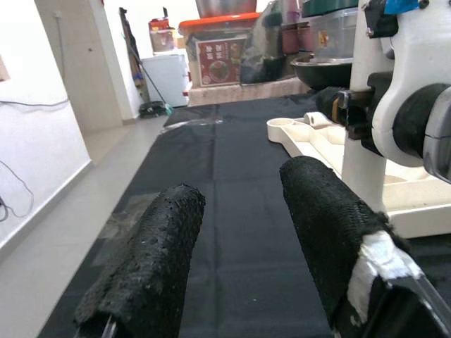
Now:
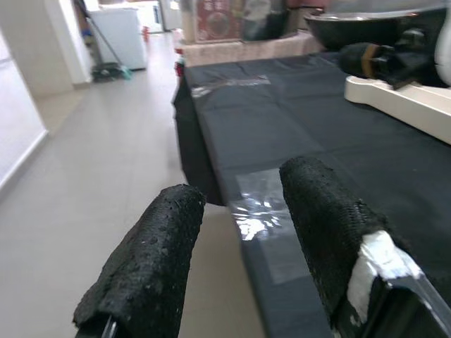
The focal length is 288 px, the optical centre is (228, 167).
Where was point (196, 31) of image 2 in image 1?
[201, 76]
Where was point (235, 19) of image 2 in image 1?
[234, 65]
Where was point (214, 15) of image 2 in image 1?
[215, 63]
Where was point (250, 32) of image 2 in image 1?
[247, 76]
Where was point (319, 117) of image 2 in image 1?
[236, 155]
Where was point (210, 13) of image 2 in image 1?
[211, 62]
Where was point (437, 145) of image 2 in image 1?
hidden
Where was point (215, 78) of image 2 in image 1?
[188, 119]
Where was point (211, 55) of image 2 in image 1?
[212, 97]
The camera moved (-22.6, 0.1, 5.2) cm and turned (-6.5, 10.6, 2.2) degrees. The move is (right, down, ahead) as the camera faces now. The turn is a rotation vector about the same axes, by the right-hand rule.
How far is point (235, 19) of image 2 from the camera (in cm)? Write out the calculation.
Same point in image 1: (234, 65)
Lens distortion: small
With the camera's turn undone = (234, 65) rotated by (6.5, -10.6, -2.2) degrees = (174, 25)
Disparity in x = 174 − 235 = -61 px
Pixels from centre = 174 − 228 = -54 px
Depth = (focal length × move right − pixels from centre × move ahead) ÷ disparity = (288 × (-22.6) − (-54) × 5.2) ÷ (-61) = (-6508.8 − (-280.8)) ÷ (-61) = -6228 ÷ (-61) = 102.1 cm
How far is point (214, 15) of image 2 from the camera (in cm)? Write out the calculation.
Same point in image 1: (215, 63)
Lens distortion: small
With the camera's turn undone = (215, 63) rotated by (6.5, -10.6, -2.2) degrees = (153, 22)
Disparity in x = 153 − 214 = -61 px
Pixels from centre = 153 − 228 = -75 px
Depth = (focal length × move right − pixels from centre × move ahead) ÷ disparity = (288 × (-22.6) − (-75) × 5.2) ÷ (-61) = (-6508.8 − (-390)) ÷ (-61) = -6118.8 ÷ (-61) = 100.3 cm
